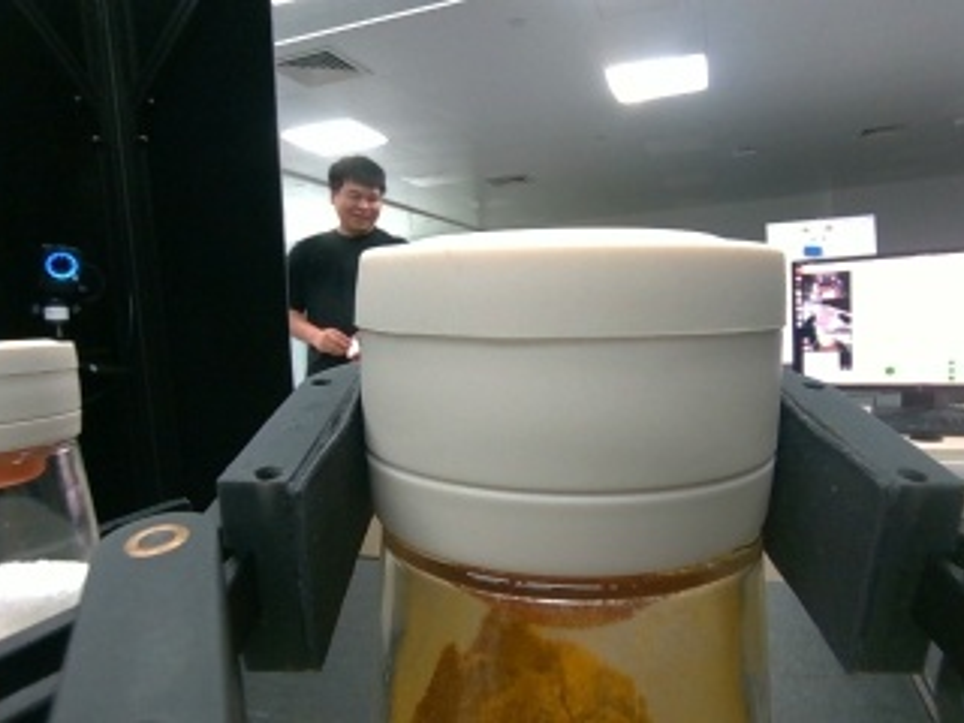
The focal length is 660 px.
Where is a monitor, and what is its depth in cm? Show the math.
Pixel: (917, 323)
Edge pixels: (928, 255), (936, 390)
Size in the image = sqrt((936 - 928)^2 + (390 - 255)^2) = 135 px
Actual size: about 31.4 cm
Depth = focal length * actual size / size in the image = 660 * 31.4 / 135 = 153.5 cm
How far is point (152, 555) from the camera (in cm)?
6.8
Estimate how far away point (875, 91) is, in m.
3.71
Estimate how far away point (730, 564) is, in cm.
8.0
